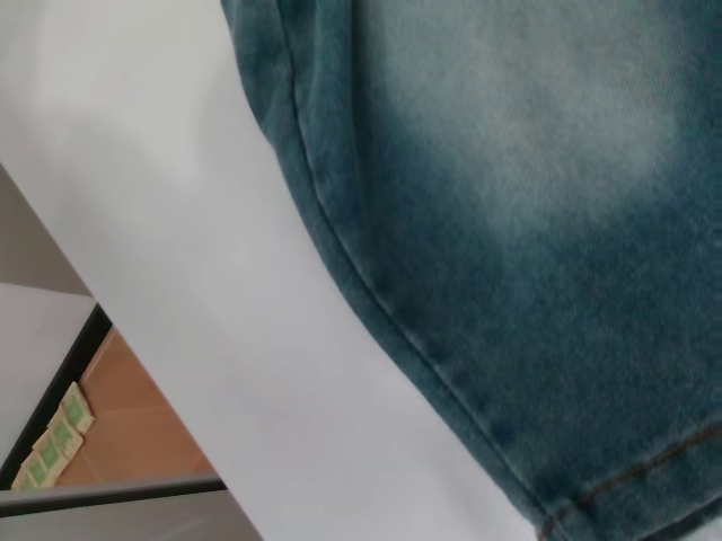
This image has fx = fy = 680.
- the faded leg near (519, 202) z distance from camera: 22.4 centimeters
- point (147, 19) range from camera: 36.2 centimeters
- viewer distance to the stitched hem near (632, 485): 18.9 centimeters
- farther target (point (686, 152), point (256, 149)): point (256, 149)
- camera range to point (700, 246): 19.1 centimeters
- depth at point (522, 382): 21.2 centimeters
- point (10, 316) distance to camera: 111.7 centimeters
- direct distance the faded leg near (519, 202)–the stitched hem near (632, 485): 9.1 centimeters
